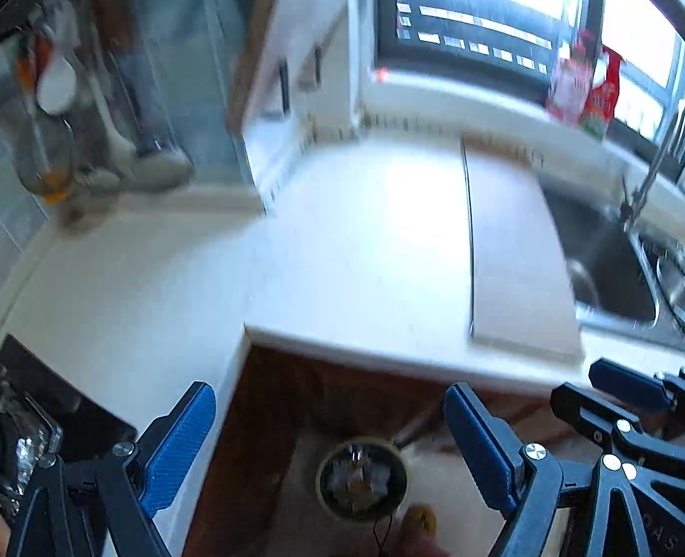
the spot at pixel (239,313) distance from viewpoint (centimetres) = 33.9
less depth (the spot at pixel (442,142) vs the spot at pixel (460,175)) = spot at pixel (460,175)
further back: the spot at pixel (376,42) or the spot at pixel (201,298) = spot at pixel (376,42)
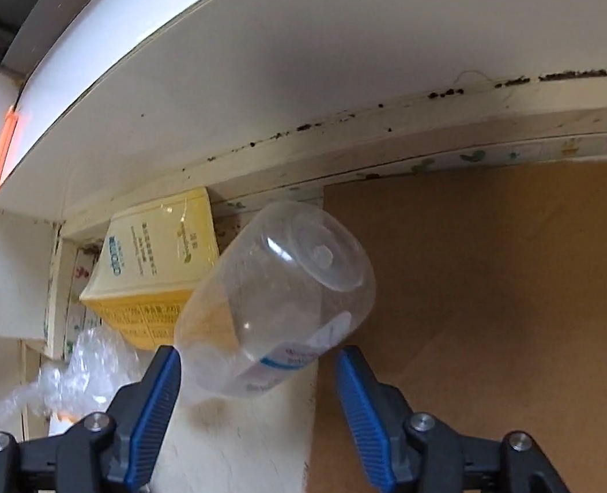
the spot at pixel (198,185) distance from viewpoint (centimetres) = 16.8
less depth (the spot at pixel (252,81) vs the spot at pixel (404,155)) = spot at pixel (252,81)
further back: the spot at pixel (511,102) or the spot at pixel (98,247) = spot at pixel (98,247)
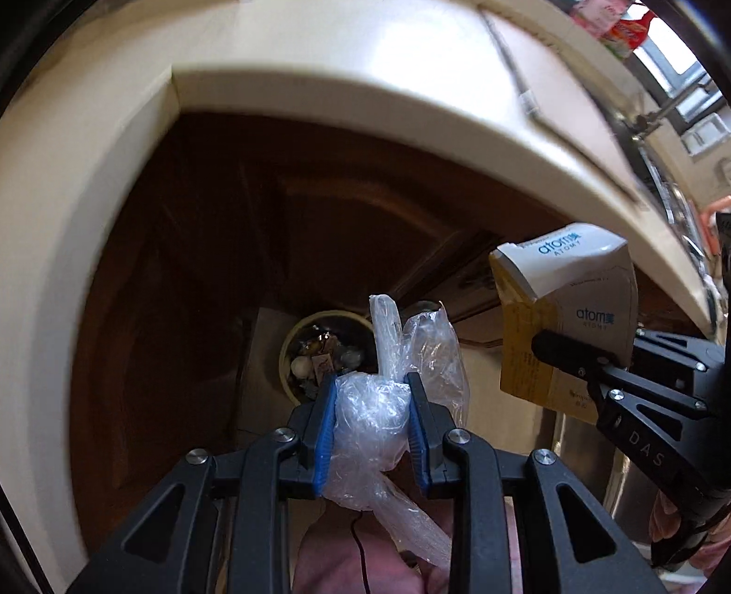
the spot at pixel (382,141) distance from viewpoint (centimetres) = 18.6
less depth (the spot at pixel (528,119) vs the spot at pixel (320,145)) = spot at pixel (528,119)
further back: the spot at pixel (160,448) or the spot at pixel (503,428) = spot at pixel (503,428)
